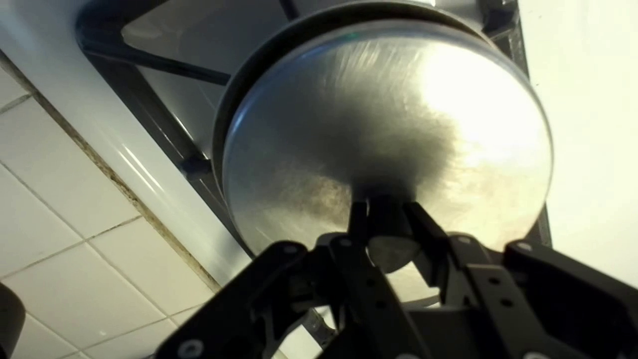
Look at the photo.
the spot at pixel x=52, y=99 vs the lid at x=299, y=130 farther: spot at pixel x=52, y=99
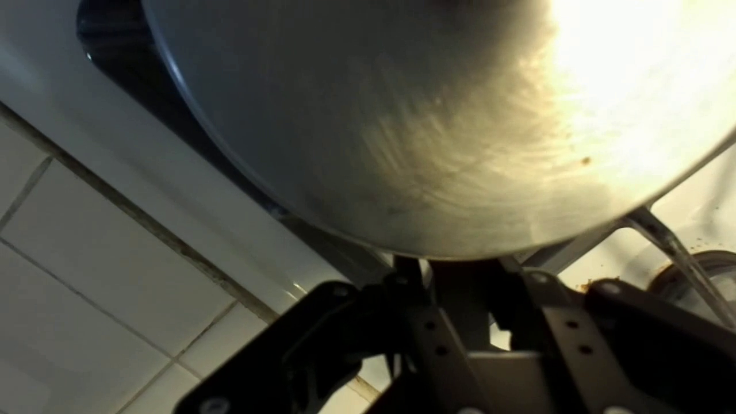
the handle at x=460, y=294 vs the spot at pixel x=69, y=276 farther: spot at pixel x=69, y=276
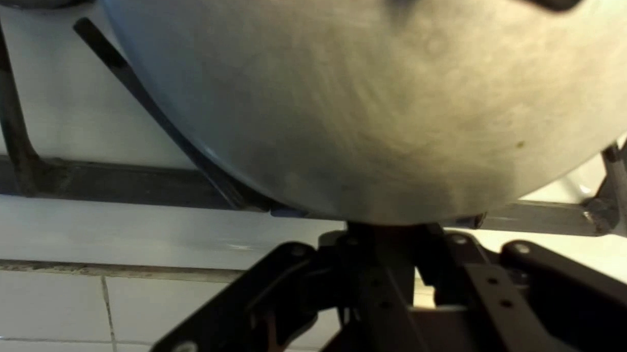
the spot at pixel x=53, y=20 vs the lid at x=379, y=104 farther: spot at pixel x=53, y=20
